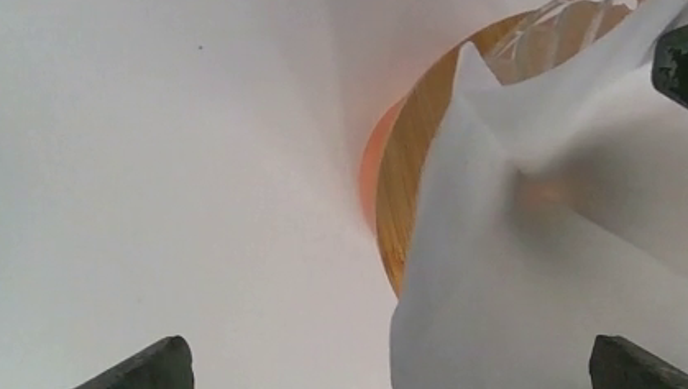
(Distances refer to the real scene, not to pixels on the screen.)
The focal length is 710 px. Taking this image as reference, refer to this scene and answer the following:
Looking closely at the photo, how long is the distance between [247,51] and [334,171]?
0.206 ft

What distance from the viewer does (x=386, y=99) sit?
0.32m

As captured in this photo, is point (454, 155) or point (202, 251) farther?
point (202, 251)

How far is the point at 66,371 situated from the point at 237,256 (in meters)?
0.09

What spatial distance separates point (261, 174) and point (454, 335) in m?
0.21

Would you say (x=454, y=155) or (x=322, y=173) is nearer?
(x=454, y=155)

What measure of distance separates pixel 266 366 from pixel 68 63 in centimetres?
15.6

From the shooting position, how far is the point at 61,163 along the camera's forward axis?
0.31 m

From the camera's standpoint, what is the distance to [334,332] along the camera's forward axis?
32.3 cm

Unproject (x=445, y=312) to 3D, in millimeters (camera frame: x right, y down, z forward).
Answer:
(18, 20, 119)

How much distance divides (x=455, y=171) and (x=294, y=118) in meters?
0.20

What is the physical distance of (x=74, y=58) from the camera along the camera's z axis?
0.31m

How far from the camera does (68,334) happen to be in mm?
318

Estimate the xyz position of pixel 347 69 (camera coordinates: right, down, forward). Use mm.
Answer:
(2, -54, 315)

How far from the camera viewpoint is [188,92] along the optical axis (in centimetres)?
31.3

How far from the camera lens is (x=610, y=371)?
0.13 m

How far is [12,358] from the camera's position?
31.8 centimetres

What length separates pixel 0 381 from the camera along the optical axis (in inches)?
12.54

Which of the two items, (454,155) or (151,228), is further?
(151,228)

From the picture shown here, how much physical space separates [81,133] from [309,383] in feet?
0.49

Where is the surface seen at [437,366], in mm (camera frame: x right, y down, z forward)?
(16, 29, 117)
